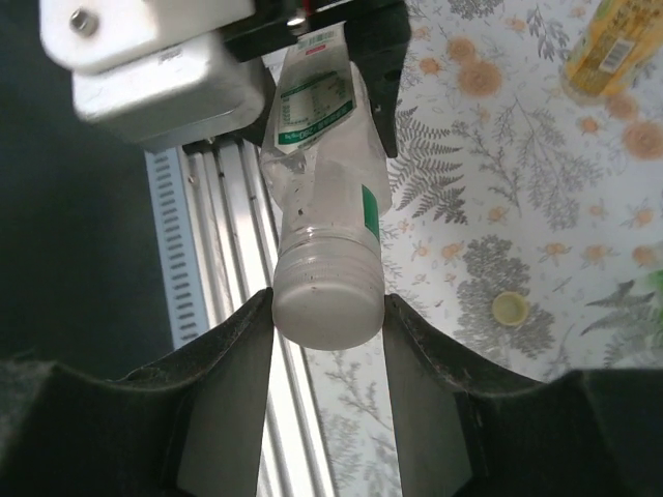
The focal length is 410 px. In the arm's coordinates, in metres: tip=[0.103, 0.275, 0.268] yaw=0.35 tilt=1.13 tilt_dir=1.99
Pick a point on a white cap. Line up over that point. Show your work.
White cap: at (323, 300)
Where the gripper would land: (328, 299)
Error right in the picture ≈ 0.001 m
Error up in the picture ≈ -0.003 m
Picture right, in the arm's axes = (cos(yaw), sin(yaw)) = (cos(0.35), sin(0.35)) = (0.939, 0.343)
Picture up, in the arm's axes = (-sin(yaw), cos(yaw)) = (-0.343, 0.939)
Move = error right × picture right + error up × picture up = 0.001 × (0.939, 0.343) + (-0.003) × (-0.343, 0.939) = (0.002, -0.002) m
Goal = tip + move = (0.103, 0.275) + (0.002, -0.002) = (0.105, 0.273) m
Length of the move = √(0.002² + (-0.002)²) = 0.003 m
Lined up before moving (within 0.02 m)? 0.003 < 0.02, so yes
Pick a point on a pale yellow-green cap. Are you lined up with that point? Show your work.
Pale yellow-green cap: at (509, 308)
Where the gripper would land: (328, 299)
Error right in the picture ≈ 0.132 m
Error up in the picture ≈ 0.023 m (measured in the arm's xy plane; from this camera angle, the point appears below the landing spot)
Picture right, in the arm's axes = (cos(yaw), sin(yaw)) = (cos(0.35), sin(0.35)) = (0.939, 0.343)
Picture up, in the arm's axes = (-sin(yaw), cos(yaw)) = (-0.343, 0.939)
Move = error right × picture right + error up × picture up = 0.132 × (0.939, 0.343) + 0.023 × (-0.343, 0.939) = (0.116, 0.067) m
Goal = tip + move = (0.103, 0.275) + (0.116, 0.067) = (0.219, 0.342) m
Length of the move = √(0.116² + 0.067²) = 0.134 m
Lined up (within 0.02 m)? 0.134 ≥ 0.02, so no
